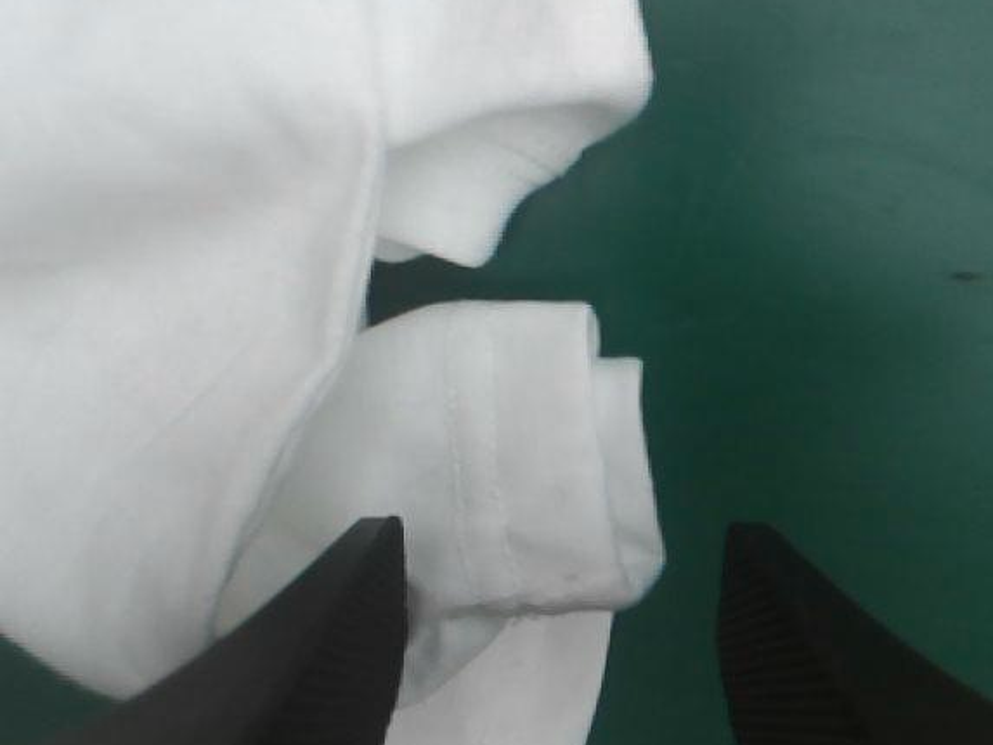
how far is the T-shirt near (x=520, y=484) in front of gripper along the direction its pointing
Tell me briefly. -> 0.013 meters more.
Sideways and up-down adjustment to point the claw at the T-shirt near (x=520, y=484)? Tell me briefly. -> Roughly 0.006 meters left and 0.009 meters up.
